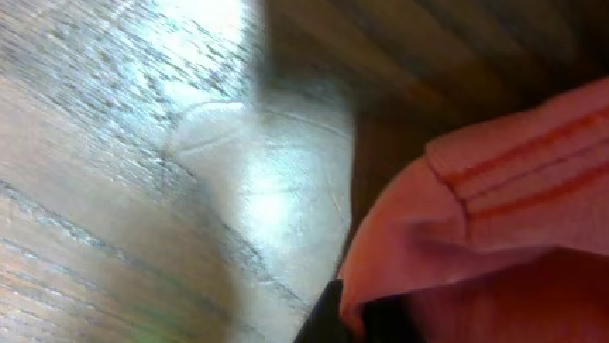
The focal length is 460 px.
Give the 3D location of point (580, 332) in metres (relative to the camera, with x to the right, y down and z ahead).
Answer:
(0.054, 0.032, 0.086)

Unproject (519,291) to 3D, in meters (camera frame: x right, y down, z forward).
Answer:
(0.043, 0.024, 0.089)

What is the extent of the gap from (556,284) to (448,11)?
58 mm

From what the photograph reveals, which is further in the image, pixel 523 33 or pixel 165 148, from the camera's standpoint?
pixel 165 148

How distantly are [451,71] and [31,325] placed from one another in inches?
5.05

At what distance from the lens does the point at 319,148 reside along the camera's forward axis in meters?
0.095

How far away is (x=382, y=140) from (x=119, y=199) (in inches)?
2.36

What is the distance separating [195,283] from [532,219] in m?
0.083

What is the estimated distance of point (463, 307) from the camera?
0.295ft

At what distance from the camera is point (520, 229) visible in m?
0.073

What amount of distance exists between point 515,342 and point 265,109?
6.8 cm

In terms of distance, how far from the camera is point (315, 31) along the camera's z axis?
0.081m

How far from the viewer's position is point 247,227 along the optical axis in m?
0.109

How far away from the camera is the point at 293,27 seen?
81mm

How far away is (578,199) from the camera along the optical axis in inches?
2.78

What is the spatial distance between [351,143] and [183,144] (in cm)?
3.4

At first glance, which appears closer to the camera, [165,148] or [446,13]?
[446,13]

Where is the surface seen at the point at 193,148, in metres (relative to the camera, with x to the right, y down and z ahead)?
(-0.022, -0.005, 0.098)

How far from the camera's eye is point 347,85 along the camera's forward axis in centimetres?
8.7

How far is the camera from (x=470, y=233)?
0.074m
